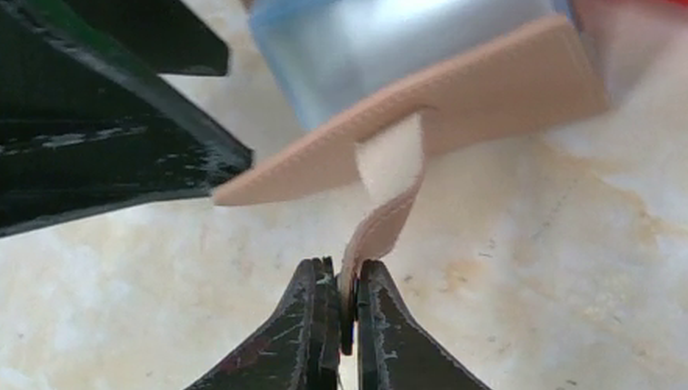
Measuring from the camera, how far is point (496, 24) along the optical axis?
188 millimetres

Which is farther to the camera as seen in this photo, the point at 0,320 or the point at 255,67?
the point at 0,320

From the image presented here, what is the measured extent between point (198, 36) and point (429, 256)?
0.113 m

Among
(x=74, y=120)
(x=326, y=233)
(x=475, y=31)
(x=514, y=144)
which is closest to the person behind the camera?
(x=74, y=120)

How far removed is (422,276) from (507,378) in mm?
44

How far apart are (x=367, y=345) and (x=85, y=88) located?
4.16 inches

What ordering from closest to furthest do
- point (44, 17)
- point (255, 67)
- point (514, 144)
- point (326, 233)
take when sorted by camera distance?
point (44, 17), point (514, 144), point (326, 233), point (255, 67)

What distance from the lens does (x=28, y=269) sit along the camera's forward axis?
0.329 meters

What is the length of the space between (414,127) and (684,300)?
0.319 feet

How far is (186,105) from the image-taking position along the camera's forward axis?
0.178 metres

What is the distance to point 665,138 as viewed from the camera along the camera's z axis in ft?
0.663

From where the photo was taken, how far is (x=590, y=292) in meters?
0.205

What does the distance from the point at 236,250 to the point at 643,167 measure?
154mm

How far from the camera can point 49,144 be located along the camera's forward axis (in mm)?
167

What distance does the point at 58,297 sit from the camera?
315mm

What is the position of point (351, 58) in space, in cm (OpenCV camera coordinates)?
(0.3, -4.2, 20.7)

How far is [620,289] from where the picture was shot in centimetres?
20.1

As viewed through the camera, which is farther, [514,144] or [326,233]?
[326,233]

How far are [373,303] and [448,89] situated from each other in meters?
0.072

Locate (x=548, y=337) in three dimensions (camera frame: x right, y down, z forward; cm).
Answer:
(6.4, 4.4, 20.8)

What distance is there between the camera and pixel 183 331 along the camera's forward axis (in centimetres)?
27.7

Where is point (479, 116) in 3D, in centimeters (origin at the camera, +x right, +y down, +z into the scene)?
(3.7, -2.2, 18.3)

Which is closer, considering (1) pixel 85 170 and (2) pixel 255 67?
(1) pixel 85 170
